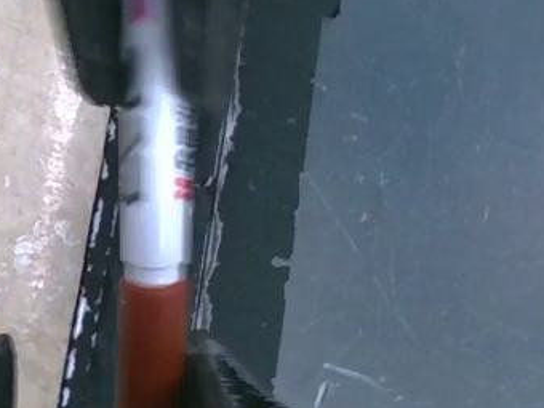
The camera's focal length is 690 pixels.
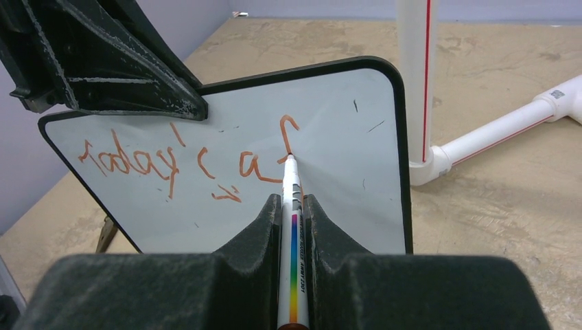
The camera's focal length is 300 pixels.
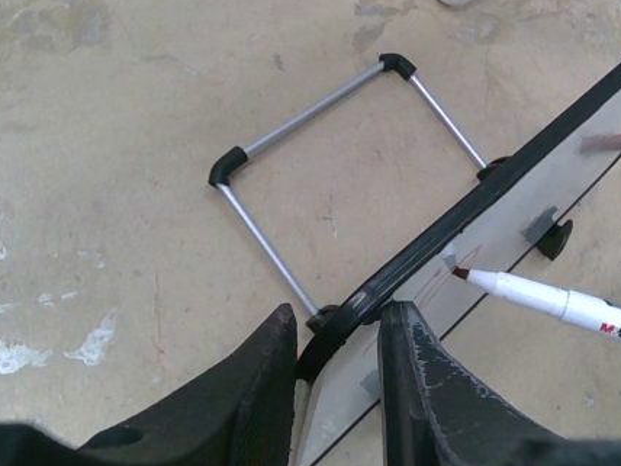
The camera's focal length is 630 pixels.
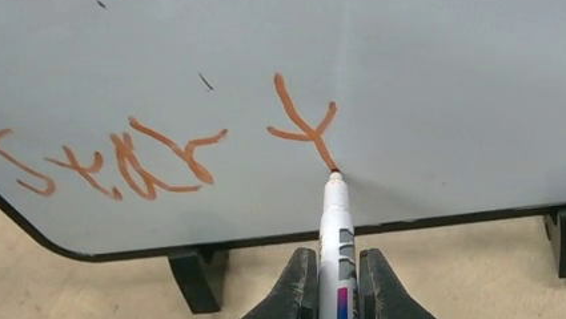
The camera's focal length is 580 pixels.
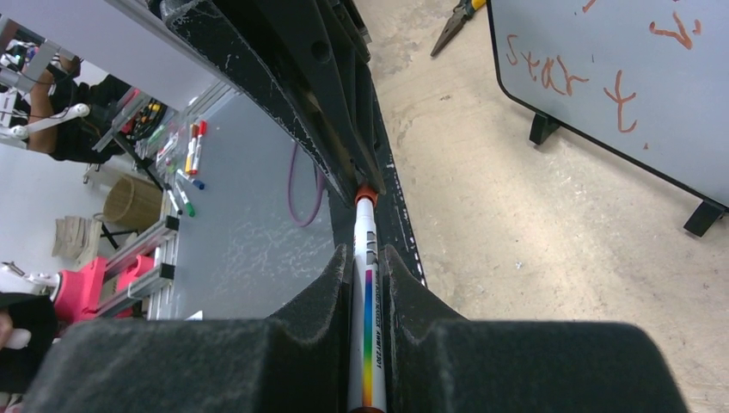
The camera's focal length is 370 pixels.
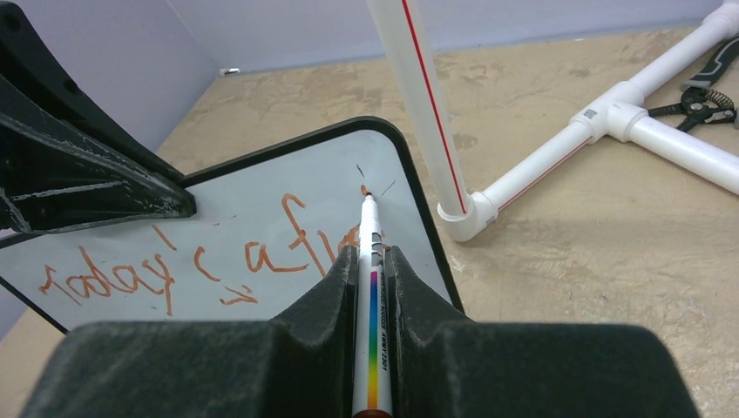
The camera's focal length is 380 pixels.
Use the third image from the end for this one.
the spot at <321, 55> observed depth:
16.7 cm
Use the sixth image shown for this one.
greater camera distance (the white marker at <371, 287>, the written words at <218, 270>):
the written words
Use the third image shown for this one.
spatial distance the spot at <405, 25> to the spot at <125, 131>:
19.7 cm
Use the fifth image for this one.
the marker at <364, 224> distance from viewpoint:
16.8 cm
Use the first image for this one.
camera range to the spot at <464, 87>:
46.9 cm
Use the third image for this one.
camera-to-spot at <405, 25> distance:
41.6 cm
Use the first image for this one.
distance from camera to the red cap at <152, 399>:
11.4 cm
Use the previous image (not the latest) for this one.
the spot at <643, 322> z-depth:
28.2 cm
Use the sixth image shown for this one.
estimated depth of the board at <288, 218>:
21.3 cm
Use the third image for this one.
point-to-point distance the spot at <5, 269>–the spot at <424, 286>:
23.9 cm
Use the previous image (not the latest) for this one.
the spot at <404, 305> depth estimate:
9.8 cm
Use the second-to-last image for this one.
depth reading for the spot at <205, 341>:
3.6 cm
